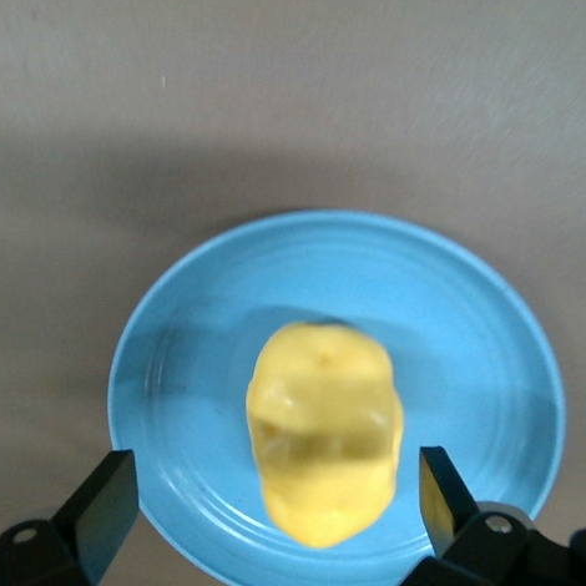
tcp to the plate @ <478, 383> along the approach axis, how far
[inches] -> 1.9in forward.
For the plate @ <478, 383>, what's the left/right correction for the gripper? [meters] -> 0.085m right, approximately.
